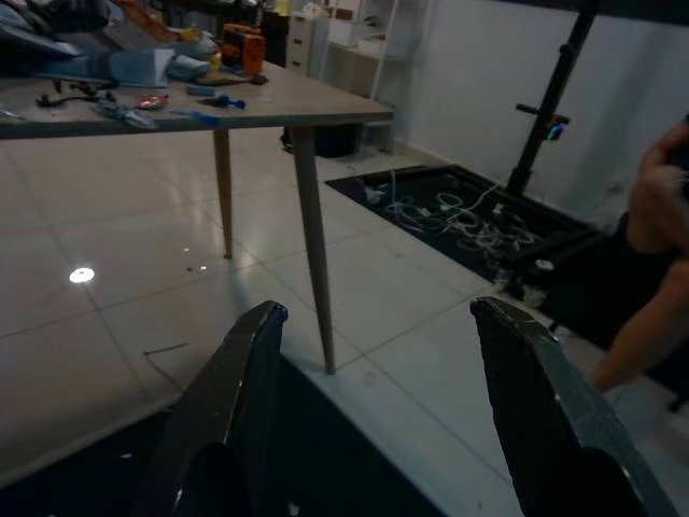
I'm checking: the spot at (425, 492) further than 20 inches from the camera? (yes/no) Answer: Yes.
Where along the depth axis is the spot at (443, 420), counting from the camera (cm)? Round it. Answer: About 109 centimetres.
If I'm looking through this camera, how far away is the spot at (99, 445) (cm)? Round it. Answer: About 90 centimetres.
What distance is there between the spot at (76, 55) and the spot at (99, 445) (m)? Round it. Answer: About 0.75 metres.
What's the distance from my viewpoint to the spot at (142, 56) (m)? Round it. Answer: About 0.70 metres.
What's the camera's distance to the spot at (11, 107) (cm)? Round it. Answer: About 52 centimetres.
